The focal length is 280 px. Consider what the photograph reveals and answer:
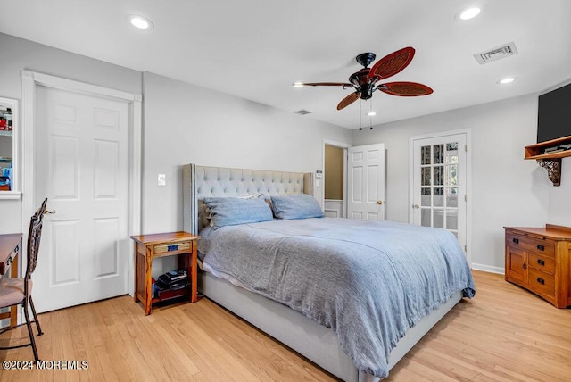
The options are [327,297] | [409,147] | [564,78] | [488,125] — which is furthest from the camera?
[409,147]

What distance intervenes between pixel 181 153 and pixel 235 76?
1079mm

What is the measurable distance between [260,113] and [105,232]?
247 centimetres

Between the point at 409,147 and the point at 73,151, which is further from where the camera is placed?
the point at 409,147

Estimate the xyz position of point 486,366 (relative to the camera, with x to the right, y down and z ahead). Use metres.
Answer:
(1.32, 1.15, 1.81)

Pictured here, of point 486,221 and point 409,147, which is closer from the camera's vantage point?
point 486,221

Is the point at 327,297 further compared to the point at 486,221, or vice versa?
the point at 486,221

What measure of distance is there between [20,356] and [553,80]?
18.4 feet

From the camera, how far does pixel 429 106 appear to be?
13.5ft

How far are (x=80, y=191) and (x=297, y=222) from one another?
7.33 feet

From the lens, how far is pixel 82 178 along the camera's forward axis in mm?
2727

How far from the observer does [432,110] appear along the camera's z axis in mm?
4289

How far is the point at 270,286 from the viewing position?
206cm

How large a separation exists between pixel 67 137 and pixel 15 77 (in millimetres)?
578

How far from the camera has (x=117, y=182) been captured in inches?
115

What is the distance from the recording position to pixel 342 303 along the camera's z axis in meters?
1.57

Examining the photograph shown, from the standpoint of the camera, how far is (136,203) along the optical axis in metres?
2.95

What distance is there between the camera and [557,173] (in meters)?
3.30

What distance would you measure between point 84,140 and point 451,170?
15.8 ft

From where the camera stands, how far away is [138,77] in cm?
297

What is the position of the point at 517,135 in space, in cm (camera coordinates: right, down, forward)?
(312, -75, 371)

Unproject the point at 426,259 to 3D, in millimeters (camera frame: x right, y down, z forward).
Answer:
(1065, 517, 2090)

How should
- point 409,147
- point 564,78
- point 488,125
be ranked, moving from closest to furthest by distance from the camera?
point 564,78, point 488,125, point 409,147
